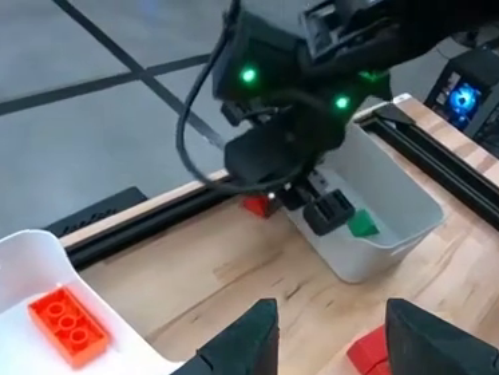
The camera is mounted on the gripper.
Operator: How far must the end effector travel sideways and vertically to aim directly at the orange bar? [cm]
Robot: The lateral and vertical move bringing the gripper in line with the orange bar is 19.5 centimeters left and 13.2 centimeters down.
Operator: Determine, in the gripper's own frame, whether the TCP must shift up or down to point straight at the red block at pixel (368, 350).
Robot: For pointing at the red block at pixel (368, 350), the required vertical shift in gripper coordinates is down.
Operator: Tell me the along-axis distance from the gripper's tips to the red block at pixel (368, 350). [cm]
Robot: The approach-axis offset between the TCP and the red block at pixel (368, 350) is 27.9 centimeters.
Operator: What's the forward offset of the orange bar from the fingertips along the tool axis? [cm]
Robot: Projected onto the approach axis, the distance from the fingertips to the orange bar comes to 21.7 centimeters.
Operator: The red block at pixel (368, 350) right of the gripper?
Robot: Yes.
